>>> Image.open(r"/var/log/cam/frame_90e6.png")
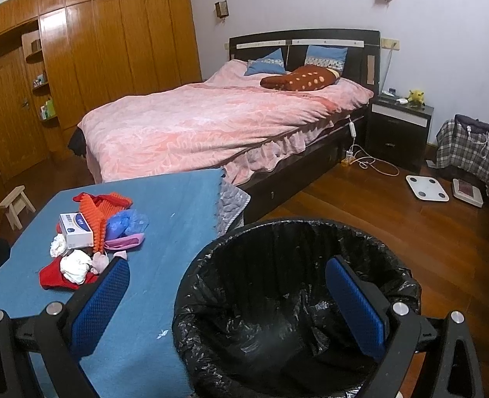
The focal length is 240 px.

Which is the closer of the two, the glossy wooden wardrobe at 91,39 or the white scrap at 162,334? white scrap
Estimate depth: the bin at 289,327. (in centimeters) 39.5
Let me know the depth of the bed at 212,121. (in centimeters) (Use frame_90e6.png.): 98.3
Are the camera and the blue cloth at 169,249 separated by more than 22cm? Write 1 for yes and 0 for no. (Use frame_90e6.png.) 1
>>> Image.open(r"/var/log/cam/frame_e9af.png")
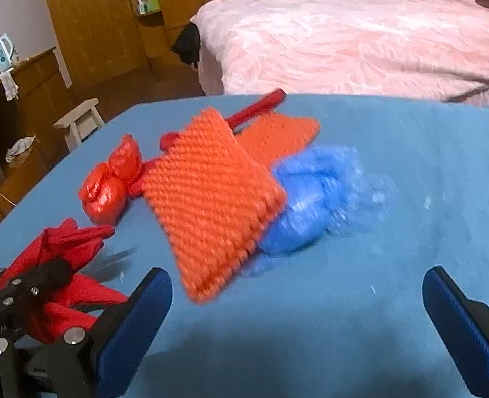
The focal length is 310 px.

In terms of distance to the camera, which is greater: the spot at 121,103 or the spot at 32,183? spot at 121,103
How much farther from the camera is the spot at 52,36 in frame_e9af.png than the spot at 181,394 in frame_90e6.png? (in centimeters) 251.6
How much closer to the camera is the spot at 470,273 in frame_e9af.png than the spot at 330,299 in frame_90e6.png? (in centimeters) 24.5
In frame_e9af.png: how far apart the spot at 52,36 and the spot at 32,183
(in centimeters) 258.0
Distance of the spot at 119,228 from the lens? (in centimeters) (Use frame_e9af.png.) 27.8
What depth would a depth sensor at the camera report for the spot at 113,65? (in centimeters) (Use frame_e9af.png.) 316.0
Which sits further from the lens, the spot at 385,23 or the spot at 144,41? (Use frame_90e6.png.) spot at 144,41
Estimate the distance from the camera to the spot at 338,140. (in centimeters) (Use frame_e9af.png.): 30.3
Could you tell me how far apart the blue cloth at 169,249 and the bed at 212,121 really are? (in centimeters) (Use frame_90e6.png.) 71.1
